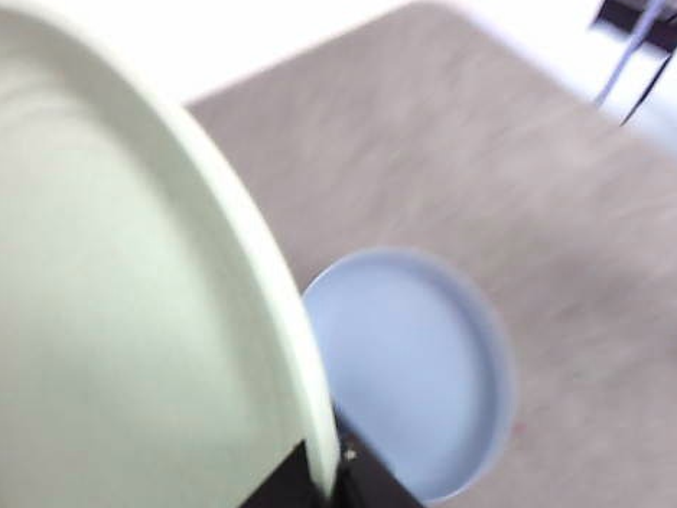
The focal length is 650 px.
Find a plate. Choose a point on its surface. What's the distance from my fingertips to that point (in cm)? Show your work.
Where the fingertips would meet: at (329, 456), depth: about 13.3 cm
Plate: at (413, 348), depth: about 50.1 cm
Ahead = object depth - fingertip depth = 50.1 - 13.3 = 36.8 cm
Right of the fingertips: about 6.4 cm
Down from the fingertips: about -0.8 cm
Straight-line distance = sqrt(ahead^2 + right^2 + down^2) = sqrt(36.8^2 + 6.4^2 + (-0.8)^2) = 37.4 cm
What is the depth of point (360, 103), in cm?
82.8
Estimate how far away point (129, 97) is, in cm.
13.4
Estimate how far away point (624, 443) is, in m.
0.617
